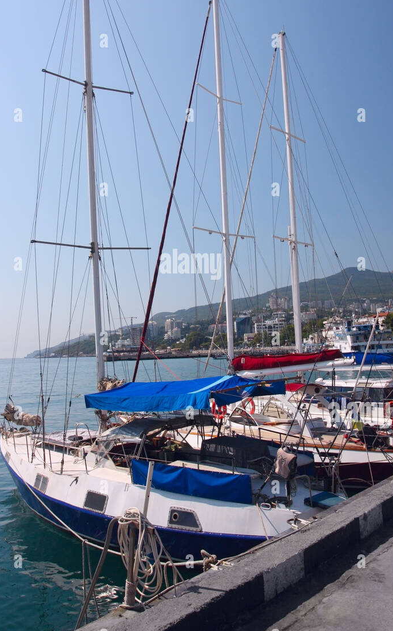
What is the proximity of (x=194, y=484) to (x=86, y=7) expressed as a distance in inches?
776

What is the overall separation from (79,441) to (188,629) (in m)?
15.4

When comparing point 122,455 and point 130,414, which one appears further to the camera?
point 130,414

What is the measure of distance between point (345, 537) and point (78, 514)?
10251mm

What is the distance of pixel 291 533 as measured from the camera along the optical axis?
272 inches

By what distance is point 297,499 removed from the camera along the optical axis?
12.3 meters

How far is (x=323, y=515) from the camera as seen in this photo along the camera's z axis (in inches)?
314

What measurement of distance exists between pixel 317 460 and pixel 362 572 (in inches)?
418

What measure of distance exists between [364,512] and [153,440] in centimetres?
979

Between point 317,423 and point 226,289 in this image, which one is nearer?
point 317,423

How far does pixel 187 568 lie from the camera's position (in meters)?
12.6

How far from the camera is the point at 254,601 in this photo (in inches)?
201

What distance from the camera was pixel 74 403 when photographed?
185 ft

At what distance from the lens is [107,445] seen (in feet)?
51.8

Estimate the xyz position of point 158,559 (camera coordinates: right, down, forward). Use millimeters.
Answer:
(-459, 2951, 6053)

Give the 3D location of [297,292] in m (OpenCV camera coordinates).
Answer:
(6.11, -1.43, 29.56)

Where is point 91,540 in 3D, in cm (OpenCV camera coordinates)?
(-308, 659, 1460)

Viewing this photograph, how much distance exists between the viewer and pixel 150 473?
7390 mm

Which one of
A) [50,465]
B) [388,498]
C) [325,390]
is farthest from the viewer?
[325,390]

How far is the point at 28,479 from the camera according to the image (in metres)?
17.3

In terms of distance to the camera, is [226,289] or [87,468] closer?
[87,468]

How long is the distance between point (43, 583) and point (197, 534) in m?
4.81

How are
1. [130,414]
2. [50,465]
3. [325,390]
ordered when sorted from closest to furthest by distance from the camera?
[50,465] < [130,414] < [325,390]
